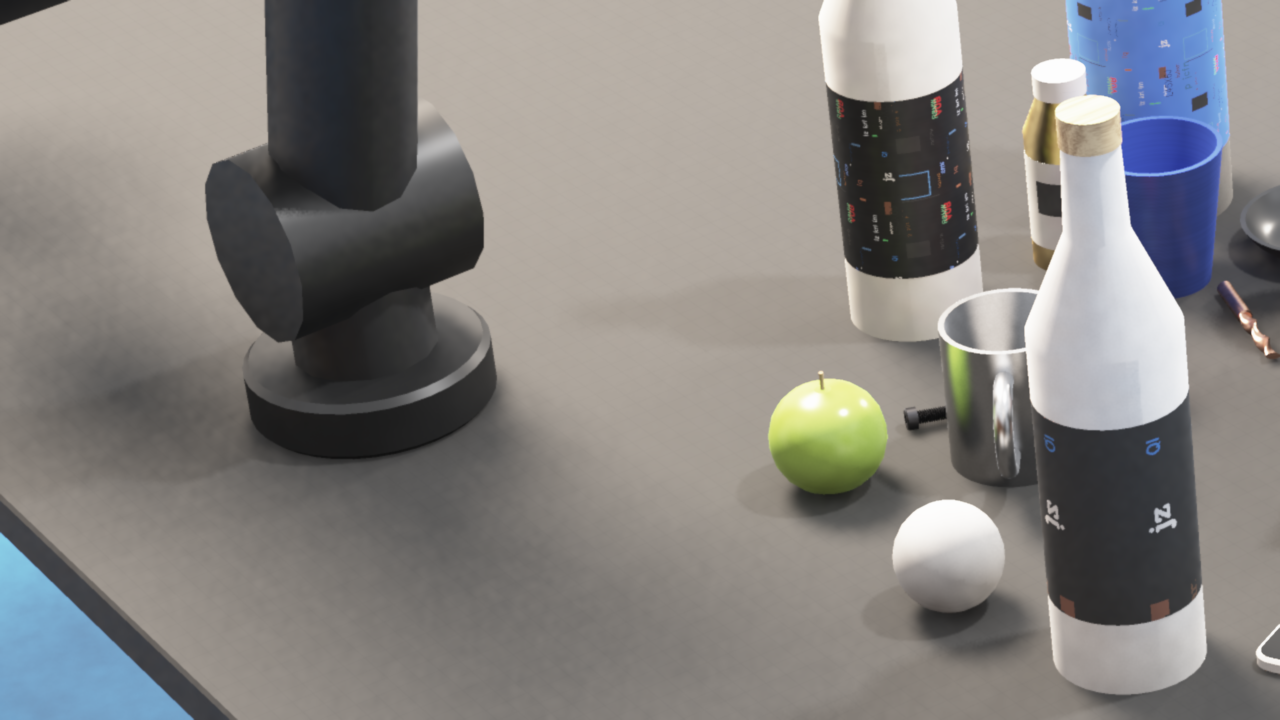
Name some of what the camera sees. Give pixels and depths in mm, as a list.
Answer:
- mug (989, 387): 2501 mm

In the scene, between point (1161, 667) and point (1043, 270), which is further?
point (1043, 270)

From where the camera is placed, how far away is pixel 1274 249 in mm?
2685

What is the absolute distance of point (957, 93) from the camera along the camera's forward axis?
2628mm

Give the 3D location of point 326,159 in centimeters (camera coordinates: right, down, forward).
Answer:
(-16.8, -10.7, 255.9)

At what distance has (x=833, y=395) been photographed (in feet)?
8.265

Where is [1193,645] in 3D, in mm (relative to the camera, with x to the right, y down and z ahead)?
(272, 140, 2346)

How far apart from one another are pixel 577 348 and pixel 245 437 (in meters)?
0.197

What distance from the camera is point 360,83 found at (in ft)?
8.289

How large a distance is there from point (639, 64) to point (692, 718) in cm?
76.5

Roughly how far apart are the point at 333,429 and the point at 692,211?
1.076 ft

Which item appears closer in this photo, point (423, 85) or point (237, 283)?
point (237, 283)

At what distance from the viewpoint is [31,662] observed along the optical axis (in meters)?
3.964

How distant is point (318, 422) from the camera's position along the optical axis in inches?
103.33

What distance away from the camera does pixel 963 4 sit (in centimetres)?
306.2

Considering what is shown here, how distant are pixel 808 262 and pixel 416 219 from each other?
0.282 m

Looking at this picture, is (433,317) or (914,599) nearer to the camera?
(914,599)

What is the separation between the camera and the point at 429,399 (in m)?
2.625
